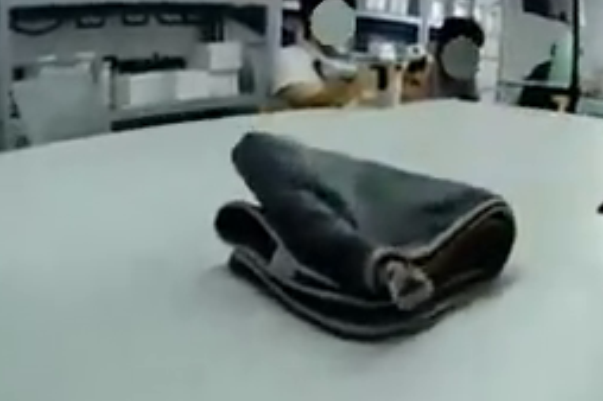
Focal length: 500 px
1. Planning a pinch grasp: is the grey towel narrower than the 53 centimeters finger gap?
Options: Yes | No
Yes
2. How far off is the grey towel from whoever took this picture?
Options: 59.0 centimeters | 29.4 centimeters | 118.2 centimeters
29.4 centimeters
